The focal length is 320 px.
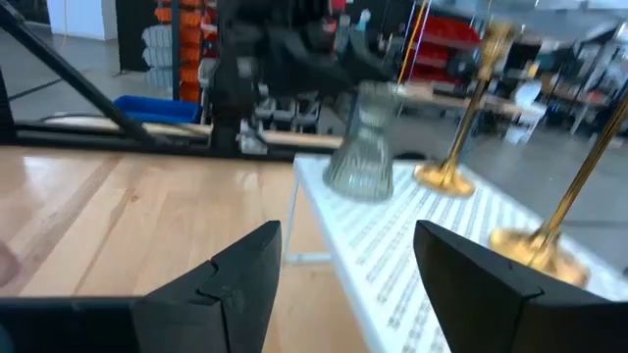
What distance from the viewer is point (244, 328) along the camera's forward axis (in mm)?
71

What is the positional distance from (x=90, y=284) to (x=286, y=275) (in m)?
0.204

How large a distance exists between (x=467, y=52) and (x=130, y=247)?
4.946 metres

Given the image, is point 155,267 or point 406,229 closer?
point 406,229

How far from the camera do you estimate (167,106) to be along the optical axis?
7.299 feet

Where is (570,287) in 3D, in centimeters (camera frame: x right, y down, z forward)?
(5.0, 2.2, 6.1)

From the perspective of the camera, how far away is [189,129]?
0.706 metres

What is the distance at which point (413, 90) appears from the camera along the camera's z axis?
8.189ft

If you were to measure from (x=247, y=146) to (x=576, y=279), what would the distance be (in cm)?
54.8

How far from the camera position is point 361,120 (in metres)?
0.296

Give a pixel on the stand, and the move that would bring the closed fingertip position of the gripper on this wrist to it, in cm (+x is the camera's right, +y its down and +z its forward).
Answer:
[538,251], offset (15.3, 3.6, 12.1)

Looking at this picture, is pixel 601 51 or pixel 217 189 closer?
pixel 217 189

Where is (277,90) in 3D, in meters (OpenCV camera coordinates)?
(-0.035, -0.079, 0.290)

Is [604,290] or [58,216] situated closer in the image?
[604,290]

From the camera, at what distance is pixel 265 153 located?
652mm

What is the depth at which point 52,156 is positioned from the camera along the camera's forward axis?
0.531m

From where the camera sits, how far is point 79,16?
4145 millimetres

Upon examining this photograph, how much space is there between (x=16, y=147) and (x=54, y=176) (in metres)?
0.132
